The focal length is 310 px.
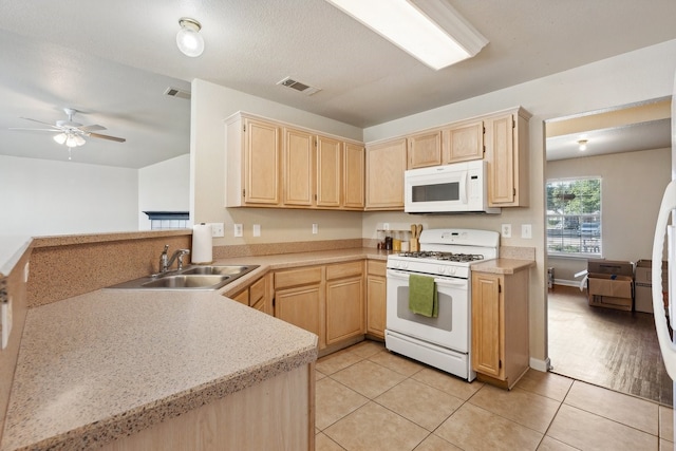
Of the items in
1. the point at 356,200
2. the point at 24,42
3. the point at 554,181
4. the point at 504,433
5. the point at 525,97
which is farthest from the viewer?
the point at 554,181

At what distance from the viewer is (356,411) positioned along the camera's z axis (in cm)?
202

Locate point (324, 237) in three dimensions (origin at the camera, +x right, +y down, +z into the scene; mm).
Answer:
(-153, 135, 3611)

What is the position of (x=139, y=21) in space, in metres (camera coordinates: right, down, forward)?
(-1.18, -1.22, 1.86)

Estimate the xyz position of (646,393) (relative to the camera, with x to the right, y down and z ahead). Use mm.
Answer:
(2153, 1170, 2168)

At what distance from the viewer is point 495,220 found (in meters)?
2.85

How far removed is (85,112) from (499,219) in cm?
471

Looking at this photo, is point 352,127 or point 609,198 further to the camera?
point 609,198

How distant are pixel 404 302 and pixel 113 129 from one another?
4.50 m

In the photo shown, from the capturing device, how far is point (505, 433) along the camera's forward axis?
1.80m

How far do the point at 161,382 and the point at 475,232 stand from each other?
280 centimetres

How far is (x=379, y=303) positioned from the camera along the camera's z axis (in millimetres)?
3020

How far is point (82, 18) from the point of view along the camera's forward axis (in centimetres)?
183

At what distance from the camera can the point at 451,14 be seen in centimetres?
176

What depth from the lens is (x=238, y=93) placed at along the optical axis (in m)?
2.87

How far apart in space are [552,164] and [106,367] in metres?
7.15

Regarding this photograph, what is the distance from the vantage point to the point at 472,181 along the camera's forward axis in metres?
2.63

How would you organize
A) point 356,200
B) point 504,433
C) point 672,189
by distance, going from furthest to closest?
point 356,200
point 504,433
point 672,189

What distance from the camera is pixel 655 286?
1139 millimetres

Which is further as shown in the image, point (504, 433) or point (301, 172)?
point (301, 172)

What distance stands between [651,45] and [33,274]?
3772 millimetres

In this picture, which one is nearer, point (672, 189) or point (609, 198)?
point (672, 189)

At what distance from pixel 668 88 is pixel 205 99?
3.43 meters
